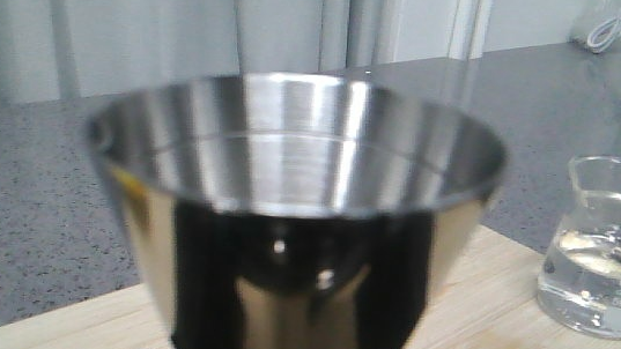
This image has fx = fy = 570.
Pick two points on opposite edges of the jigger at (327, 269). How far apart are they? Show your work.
True size ~ 3.5 cm
Edge pixels: (169, 331), (484, 209)
Size in the image = sqrt((484 - 169)**2 + (331 - 209)**2) = 338 px
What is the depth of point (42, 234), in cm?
29.6
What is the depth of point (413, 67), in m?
0.74
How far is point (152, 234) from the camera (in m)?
0.05
